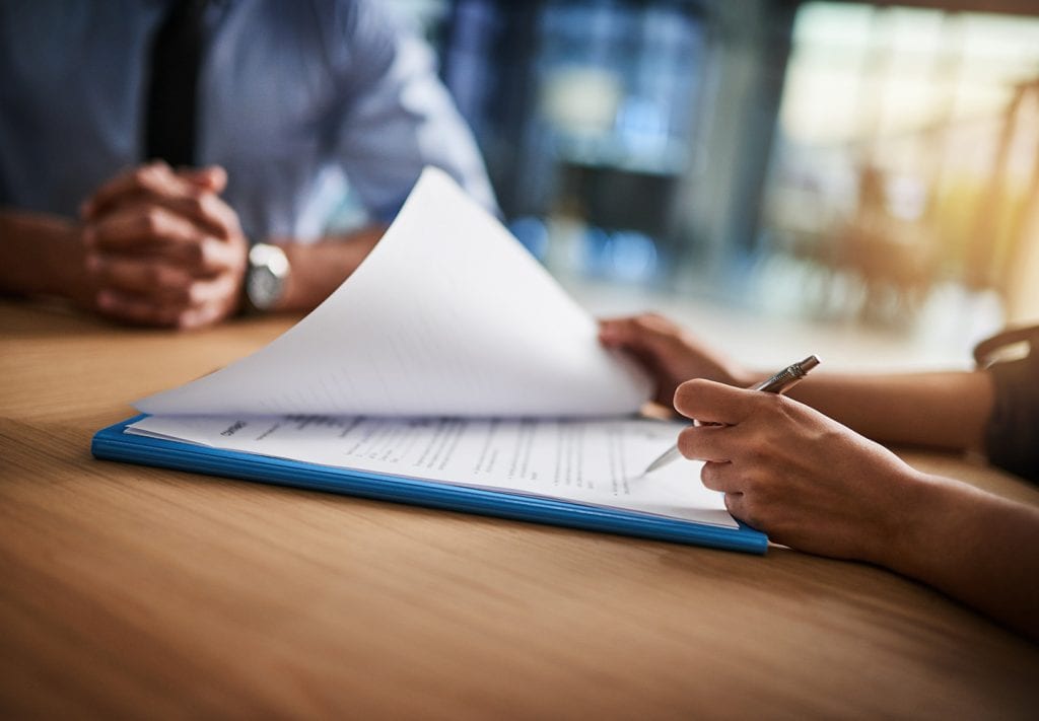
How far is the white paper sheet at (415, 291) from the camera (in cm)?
49.4
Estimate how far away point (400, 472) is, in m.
0.382
